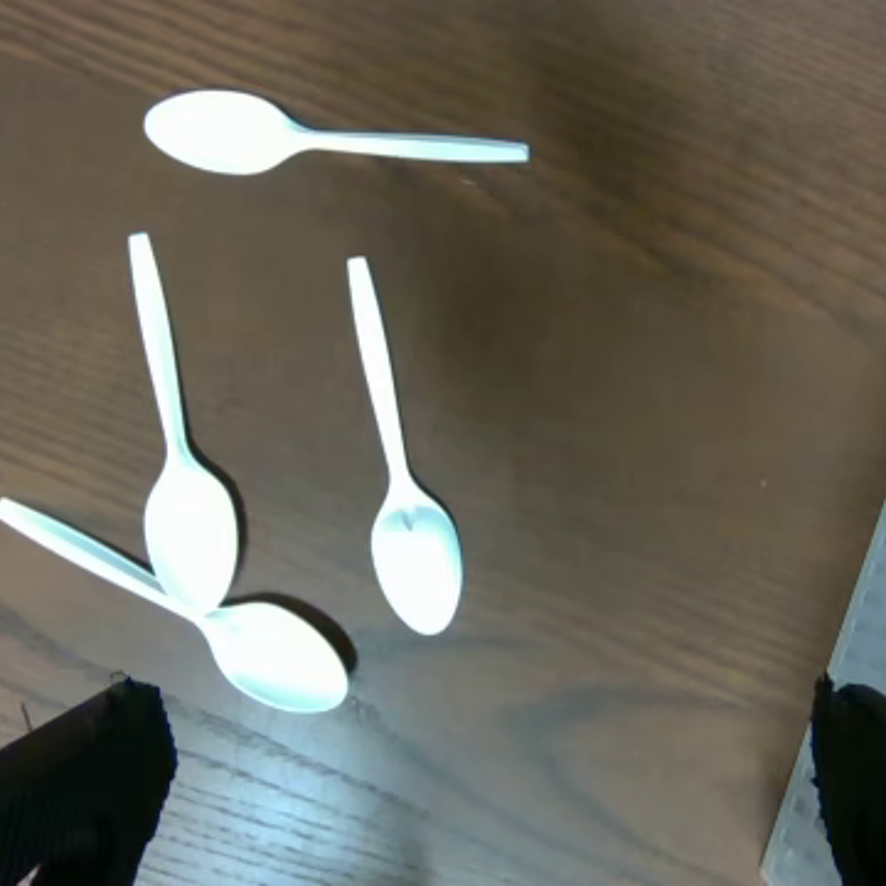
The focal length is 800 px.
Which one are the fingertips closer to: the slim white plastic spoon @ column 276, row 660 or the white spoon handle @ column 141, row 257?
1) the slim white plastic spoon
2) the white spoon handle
1) the slim white plastic spoon
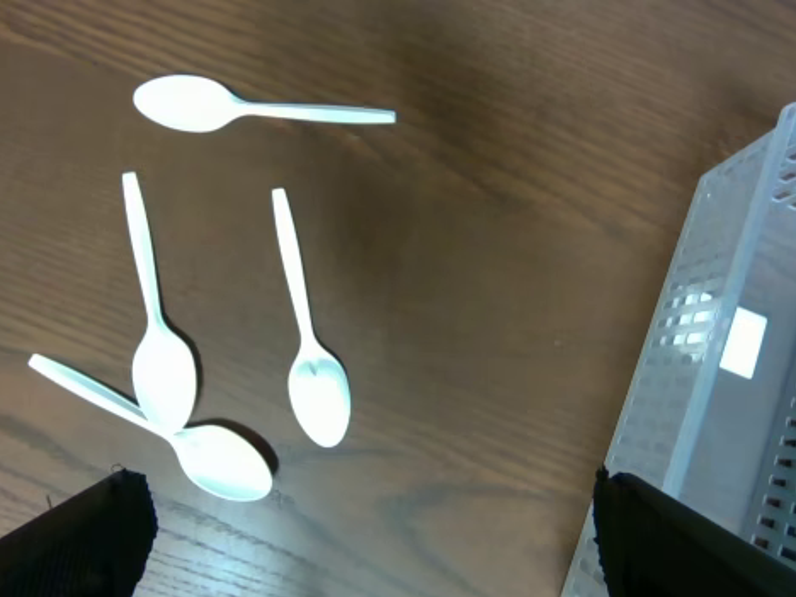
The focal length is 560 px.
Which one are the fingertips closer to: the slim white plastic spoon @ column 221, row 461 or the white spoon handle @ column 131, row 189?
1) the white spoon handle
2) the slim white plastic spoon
2) the slim white plastic spoon
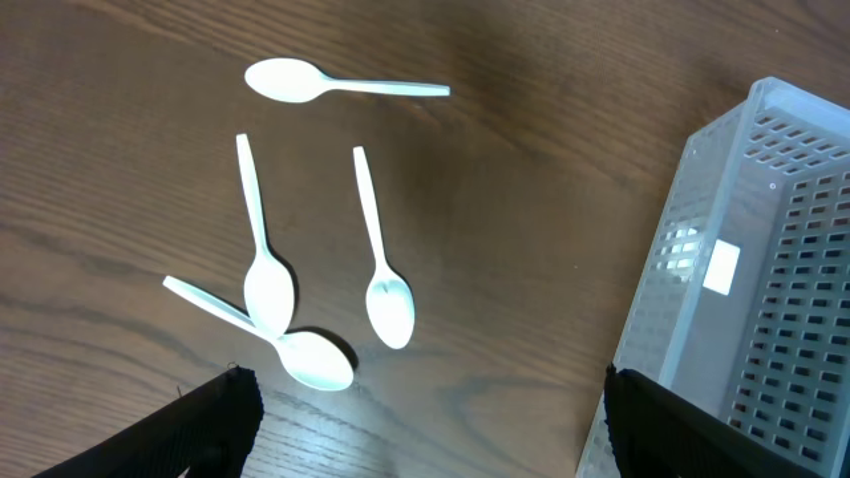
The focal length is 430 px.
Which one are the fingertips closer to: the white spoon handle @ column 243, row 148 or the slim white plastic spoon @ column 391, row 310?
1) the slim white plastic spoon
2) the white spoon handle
1) the slim white plastic spoon
